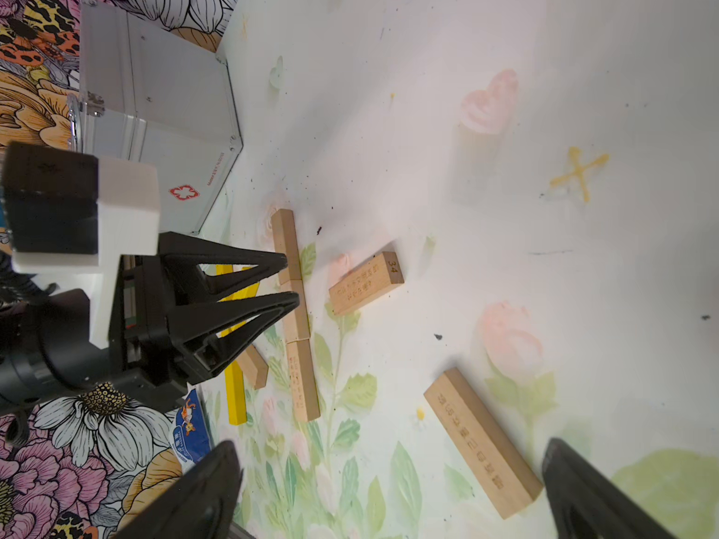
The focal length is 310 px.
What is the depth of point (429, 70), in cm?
21.9
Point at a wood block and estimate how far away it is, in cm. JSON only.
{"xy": [303, 385], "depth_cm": 31.6}
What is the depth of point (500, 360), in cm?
18.6
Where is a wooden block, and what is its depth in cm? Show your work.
Position in the image: (510, 484)
Endpoints: (462, 456), (501, 428)
Size in pixels = sqrt((501 - 462)^2 + (456 - 428)^2) = 48 px
Actual size: about 2.8 cm
Distance = focal length * actual size / size in pixels = 310 * 2.8 / 48 = 18.1 cm
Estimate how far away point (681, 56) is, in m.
0.130
